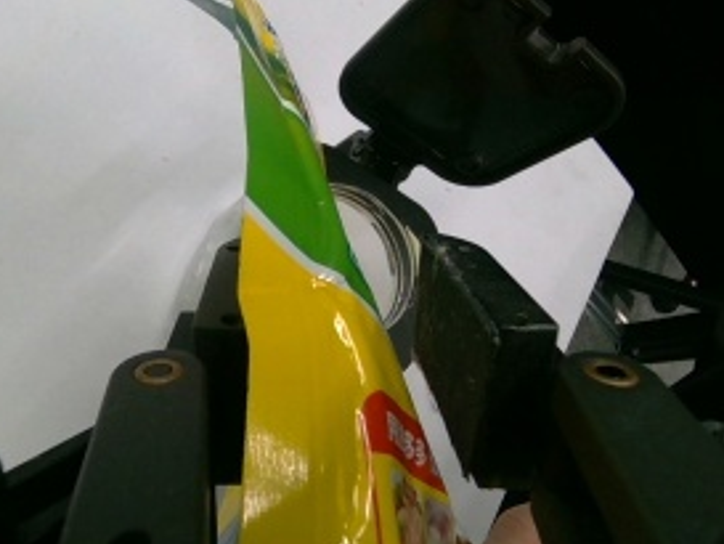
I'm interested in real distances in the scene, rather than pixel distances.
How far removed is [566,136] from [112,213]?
182mm

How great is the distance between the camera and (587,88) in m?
0.18

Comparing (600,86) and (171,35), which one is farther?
(171,35)

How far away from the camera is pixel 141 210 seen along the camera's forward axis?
0.25 m

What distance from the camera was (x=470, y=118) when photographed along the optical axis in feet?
0.66

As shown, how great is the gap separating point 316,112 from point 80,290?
16.2 centimetres

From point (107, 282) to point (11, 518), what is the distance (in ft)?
0.62

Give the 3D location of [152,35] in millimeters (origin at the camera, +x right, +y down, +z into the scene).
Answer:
(-103, -117, 273)

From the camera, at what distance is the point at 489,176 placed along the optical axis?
22.4 centimetres

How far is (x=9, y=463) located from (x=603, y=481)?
0.696 feet

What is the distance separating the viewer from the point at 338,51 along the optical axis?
33.9 centimetres

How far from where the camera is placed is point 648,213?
1445 mm

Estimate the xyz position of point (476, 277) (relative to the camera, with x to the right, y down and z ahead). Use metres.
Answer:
(0.018, 0.001, 0.095)

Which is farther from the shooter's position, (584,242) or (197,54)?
(584,242)

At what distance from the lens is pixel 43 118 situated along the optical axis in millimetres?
234

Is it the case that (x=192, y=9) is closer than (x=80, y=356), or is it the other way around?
(x=80, y=356)

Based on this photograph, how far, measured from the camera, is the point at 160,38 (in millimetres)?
275

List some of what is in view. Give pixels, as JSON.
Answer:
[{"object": "bag", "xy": [311, 404]}]
